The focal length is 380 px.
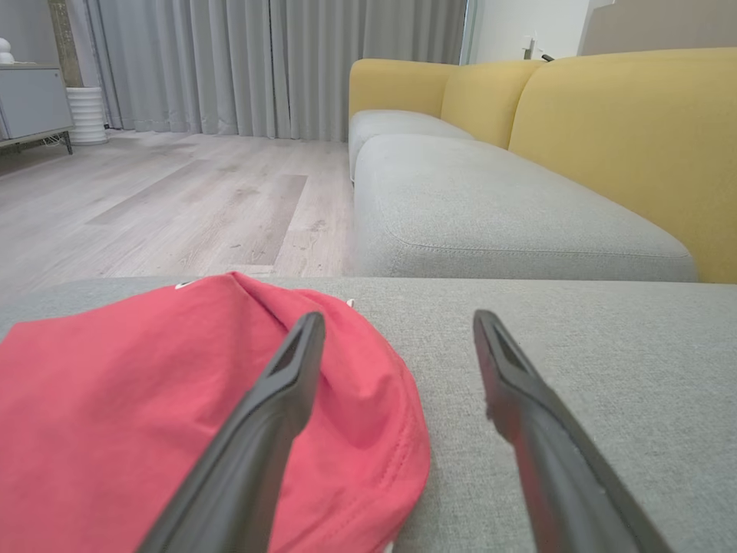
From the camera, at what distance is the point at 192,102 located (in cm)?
325.5

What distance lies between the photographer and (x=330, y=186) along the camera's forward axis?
2.08m

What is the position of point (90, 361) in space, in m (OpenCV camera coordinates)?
(-0.113, 0.035, 0.158)

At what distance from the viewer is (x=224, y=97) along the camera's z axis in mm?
3255

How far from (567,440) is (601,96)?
117.3 cm

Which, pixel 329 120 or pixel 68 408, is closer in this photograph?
pixel 68 408

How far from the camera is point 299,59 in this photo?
3170 millimetres

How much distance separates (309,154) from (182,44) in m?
1.41

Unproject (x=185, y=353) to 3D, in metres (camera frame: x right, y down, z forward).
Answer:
(-0.074, 0.032, 0.157)

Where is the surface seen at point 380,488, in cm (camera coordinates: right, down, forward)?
(0.5, 8.3, 14.2)

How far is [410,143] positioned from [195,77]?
2.76m

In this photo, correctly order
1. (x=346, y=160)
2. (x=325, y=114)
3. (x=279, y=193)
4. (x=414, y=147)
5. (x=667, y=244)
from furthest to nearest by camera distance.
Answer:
(x=325, y=114)
(x=346, y=160)
(x=279, y=193)
(x=414, y=147)
(x=667, y=244)

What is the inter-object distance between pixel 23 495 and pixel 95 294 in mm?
249

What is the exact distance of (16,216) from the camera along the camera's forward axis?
4.762ft

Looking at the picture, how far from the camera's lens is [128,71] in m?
3.12

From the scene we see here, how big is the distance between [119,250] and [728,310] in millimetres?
1457

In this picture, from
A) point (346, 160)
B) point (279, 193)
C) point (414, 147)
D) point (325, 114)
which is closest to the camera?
point (414, 147)

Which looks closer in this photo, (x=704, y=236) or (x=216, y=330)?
(x=216, y=330)

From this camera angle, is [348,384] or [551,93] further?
[551,93]

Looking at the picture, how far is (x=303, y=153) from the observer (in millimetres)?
2808

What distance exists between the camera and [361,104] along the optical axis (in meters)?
2.74

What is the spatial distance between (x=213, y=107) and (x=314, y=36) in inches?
40.22

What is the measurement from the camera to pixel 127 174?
2.05 meters
